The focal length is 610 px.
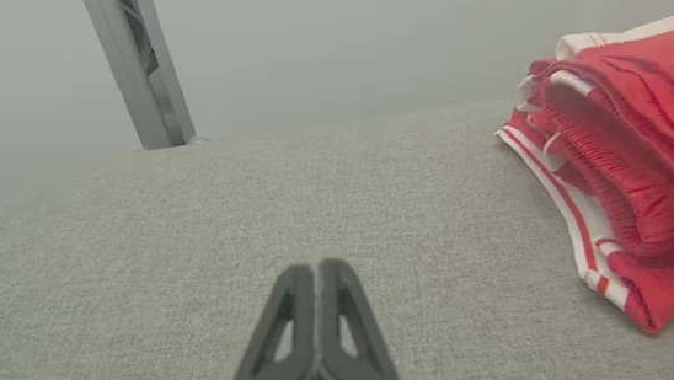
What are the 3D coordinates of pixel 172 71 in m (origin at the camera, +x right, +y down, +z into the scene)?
(-0.205, -0.147, 0.759)

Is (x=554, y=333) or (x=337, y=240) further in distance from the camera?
(x=337, y=240)

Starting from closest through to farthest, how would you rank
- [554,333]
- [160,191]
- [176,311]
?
1. [554,333]
2. [176,311]
3. [160,191]

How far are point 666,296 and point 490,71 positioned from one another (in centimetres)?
55.1

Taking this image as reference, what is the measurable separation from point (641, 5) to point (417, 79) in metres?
0.252

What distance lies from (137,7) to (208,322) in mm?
563

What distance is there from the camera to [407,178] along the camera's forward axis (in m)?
0.351

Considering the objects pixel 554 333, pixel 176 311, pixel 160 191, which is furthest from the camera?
pixel 160 191

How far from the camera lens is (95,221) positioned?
1.199 ft

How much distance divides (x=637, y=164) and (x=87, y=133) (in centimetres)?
71.0

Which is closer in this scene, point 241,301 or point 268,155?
point 241,301

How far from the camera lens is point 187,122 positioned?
79.6 centimetres

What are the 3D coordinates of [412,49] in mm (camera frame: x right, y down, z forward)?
(87, -164, 729)

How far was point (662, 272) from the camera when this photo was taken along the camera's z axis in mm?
227

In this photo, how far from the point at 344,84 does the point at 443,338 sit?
0.556 m

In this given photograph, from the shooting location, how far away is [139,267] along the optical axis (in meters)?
0.310

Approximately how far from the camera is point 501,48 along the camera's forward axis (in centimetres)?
72.3

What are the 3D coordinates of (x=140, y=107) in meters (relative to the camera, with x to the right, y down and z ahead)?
(-0.253, -0.106, 0.779)

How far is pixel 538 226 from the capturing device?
28.7 centimetres

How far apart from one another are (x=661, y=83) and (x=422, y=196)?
0.126 metres

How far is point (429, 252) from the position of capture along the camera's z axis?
281mm

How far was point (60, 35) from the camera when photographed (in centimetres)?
72.5
